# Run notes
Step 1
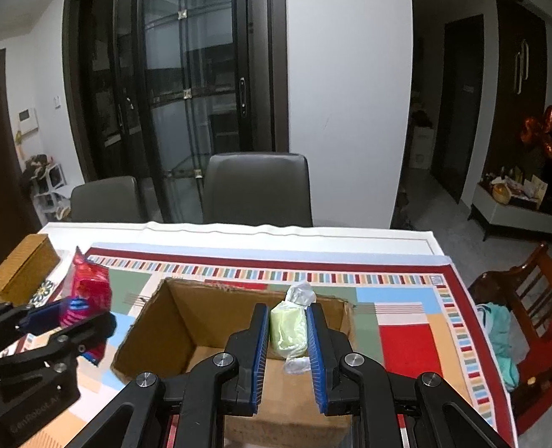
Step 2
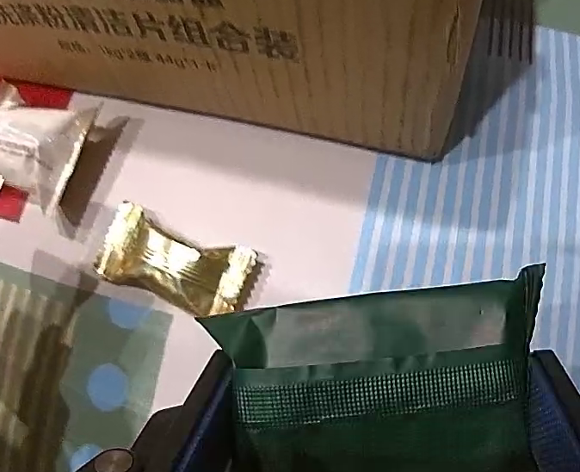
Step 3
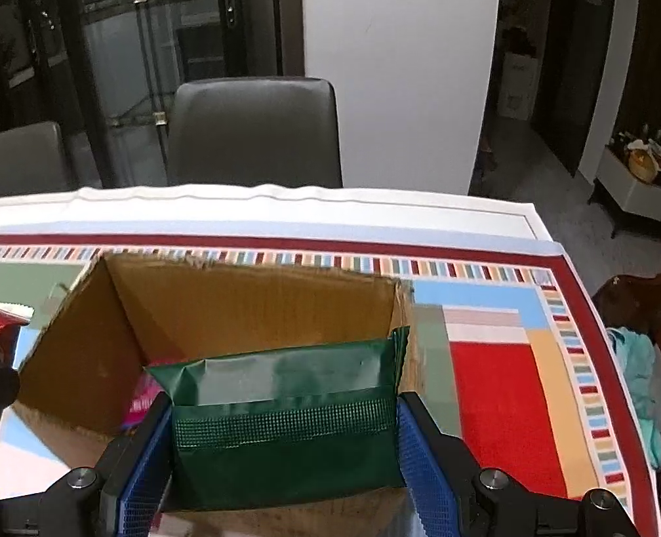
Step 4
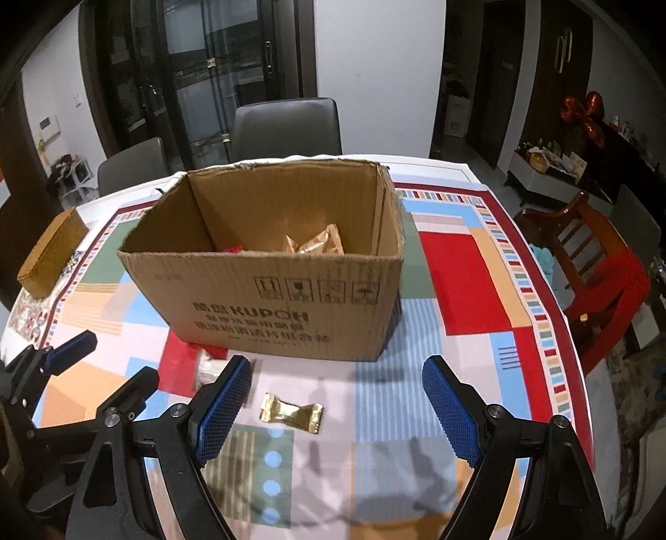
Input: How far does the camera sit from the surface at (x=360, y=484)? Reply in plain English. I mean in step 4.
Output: About 18.4 centimeters from the camera.
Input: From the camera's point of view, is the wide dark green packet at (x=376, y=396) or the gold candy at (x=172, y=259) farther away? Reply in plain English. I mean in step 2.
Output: The gold candy.
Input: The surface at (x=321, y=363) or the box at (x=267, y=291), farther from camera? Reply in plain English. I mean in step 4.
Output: Looks like the surface at (x=321, y=363).
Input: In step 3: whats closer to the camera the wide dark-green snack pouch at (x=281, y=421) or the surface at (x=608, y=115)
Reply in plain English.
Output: The wide dark-green snack pouch at (x=281, y=421) is closest.
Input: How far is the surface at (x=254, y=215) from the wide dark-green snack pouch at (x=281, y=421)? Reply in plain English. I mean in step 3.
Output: My estimate is 50.3 centimeters.
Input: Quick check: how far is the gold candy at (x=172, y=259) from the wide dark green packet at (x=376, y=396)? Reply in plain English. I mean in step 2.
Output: That's roughly 10.2 centimeters.
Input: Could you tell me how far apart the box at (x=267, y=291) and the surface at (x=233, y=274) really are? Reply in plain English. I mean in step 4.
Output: Approximately 2.6 centimeters.
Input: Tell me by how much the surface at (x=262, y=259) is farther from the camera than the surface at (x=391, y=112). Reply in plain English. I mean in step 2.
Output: 2.5 centimeters, approximately.
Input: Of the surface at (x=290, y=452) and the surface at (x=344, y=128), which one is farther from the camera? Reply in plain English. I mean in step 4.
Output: The farther one is the surface at (x=344, y=128).
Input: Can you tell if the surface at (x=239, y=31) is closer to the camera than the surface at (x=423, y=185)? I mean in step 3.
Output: Yes
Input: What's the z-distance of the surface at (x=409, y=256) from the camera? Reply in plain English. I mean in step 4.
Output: Roughly 35.8 centimeters from the viewpoint.
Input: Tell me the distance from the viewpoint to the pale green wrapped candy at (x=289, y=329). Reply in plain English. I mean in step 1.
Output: About 10.9 centimeters.
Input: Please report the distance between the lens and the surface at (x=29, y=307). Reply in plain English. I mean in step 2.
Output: Its depth is about 19.7 centimeters.
